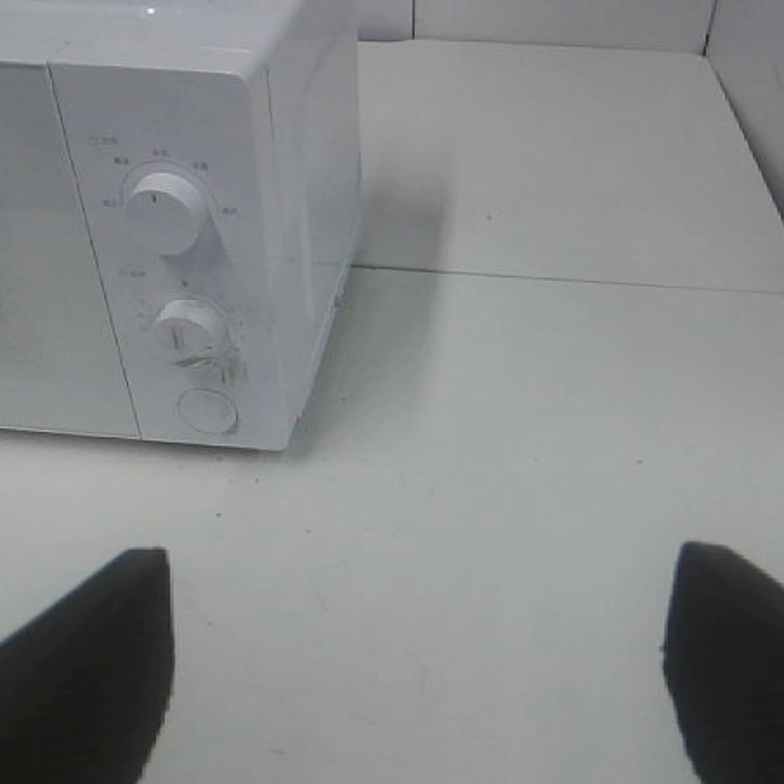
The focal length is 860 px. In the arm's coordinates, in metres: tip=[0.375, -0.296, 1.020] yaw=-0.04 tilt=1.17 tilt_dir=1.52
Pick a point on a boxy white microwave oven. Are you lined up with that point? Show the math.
Boxy white microwave oven: at (113, 186)
Going straight down, the gripper lands: below the picture
Offset right in the picture ≈ -0.141 m
Offset up in the picture ≈ 0.315 m
Picture right, in the arm's axes = (cos(yaw), sin(yaw)) = (cos(-0.04), sin(-0.04)) = (0.999, -0.040)
Picture up, in the arm's axes = (-sin(yaw), cos(yaw)) = (0.040, 0.999)
Move = offset right · picture right + offset up · picture up = -0.141 · (0.999, -0.040) + 0.315 · (0.040, 0.999) = (-0.128, 0.320) m
Goal = tip + move = (0.375, -0.296) + (-0.128, 0.320) = (0.247, 0.024) m
Length of the move = √((-0.128)² + 0.320²) = 0.345 m
Lined up (within 0.02 m)? 0.345 ≥ 0.02, so no
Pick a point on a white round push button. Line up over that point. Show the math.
White round push button: at (209, 411)
Going straight down, the gripper lands: below the picture
Offset right in the picture ≈ -0.111 m
Offset up in the picture ≈ 0.301 m
Picture right, in the arm's axes = (cos(yaw), sin(yaw)) = (cos(-0.04), sin(-0.04)) = (0.999, -0.040)
Picture up, in the arm's axes = (-sin(yaw), cos(yaw)) = (0.040, 0.999)
Move = offset right · picture right + offset up · picture up = -0.111 · (0.999, -0.040) + 0.301 · (0.040, 0.999) = (-0.099, 0.305) m
Goal = tip + move = (0.375, -0.296) + (-0.099, 0.305) = (0.276, 0.009) m
Length of the move = √((-0.099)² + 0.305²) = 0.321 m
Lined up before the move (within 0.02 m)? 0.321 ≥ 0.02, so no
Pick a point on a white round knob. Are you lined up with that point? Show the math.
White round knob: at (167, 209)
Going straight down, the gripper lands: below the picture
Offset right in the picture ≈ -0.111 m
Offset up in the picture ≈ 0.295 m
Picture right, in the arm's axes = (cos(yaw), sin(yaw)) = (cos(-0.04), sin(-0.04)) = (0.999, -0.040)
Picture up, in the arm's axes = (-sin(yaw), cos(yaw)) = (0.040, 0.999)
Move = offset right · picture right + offset up · picture up = -0.111 · (0.999, -0.040) + 0.295 · (0.040, 0.999) = (-0.099, 0.299) m
Goal = tip + move = (0.375, -0.296) + (-0.099, 0.299) = (0.276, 0.003) m
Length of the move = √((-0.099)² + 0.299²) = 0.315 m
Lined up (within 0.02 m)? 0.315 ≥ 0.02, so no
